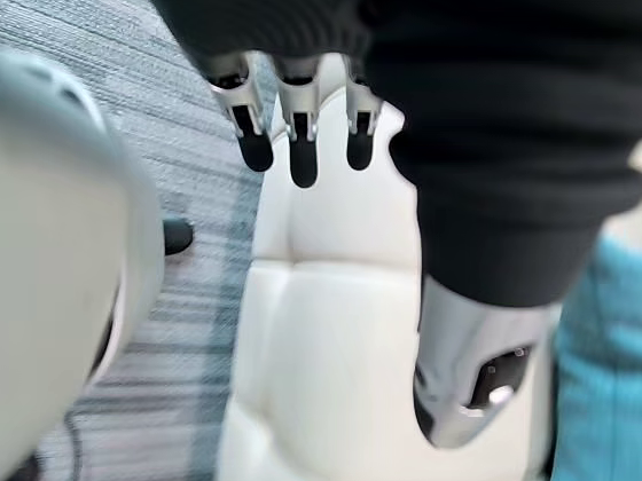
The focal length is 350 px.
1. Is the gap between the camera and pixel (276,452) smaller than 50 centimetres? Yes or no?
Yes.
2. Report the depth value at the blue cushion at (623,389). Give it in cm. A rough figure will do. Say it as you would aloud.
Twenty-eight centimetres.
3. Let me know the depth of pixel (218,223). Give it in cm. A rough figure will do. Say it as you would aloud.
Sixty-three centimetres.
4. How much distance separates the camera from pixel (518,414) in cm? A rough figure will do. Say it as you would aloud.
Thirty-four centimetres.
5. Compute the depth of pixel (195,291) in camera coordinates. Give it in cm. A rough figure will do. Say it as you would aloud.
Sixty centimetres.
